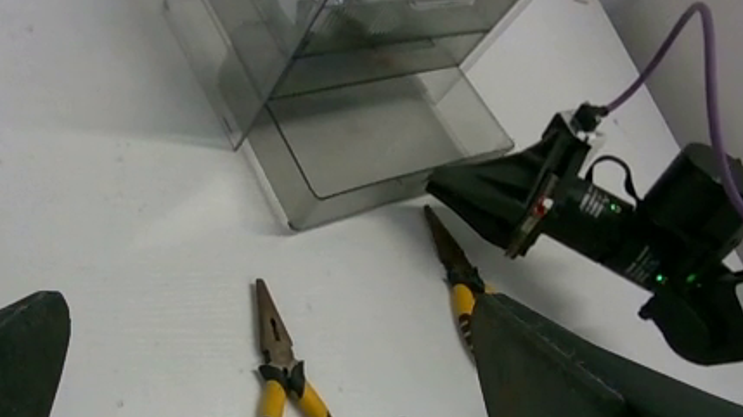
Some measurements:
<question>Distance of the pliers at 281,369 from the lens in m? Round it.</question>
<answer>0.46</answer>
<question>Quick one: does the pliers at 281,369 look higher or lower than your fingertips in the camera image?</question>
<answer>lower</answer>
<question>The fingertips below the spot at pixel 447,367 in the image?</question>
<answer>no</answer>
